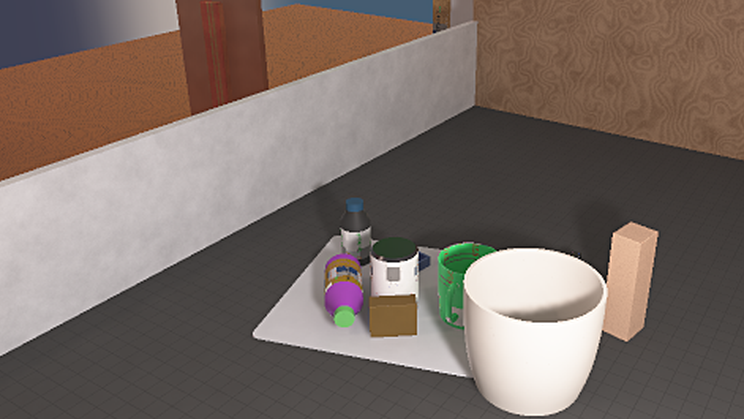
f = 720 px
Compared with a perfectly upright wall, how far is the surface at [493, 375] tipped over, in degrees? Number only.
9
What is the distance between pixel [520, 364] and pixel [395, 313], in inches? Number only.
9.8
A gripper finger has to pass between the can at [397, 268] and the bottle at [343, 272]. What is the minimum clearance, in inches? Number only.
0.5
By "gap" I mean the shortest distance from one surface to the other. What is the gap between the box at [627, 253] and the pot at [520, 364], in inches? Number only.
3.1
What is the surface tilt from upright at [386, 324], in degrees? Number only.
0
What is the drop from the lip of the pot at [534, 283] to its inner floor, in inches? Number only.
6.0
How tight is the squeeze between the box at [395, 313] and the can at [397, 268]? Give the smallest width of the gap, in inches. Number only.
0.4
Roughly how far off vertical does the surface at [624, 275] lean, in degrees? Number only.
0
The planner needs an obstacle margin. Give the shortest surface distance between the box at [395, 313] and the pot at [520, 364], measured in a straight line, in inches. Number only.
3.8
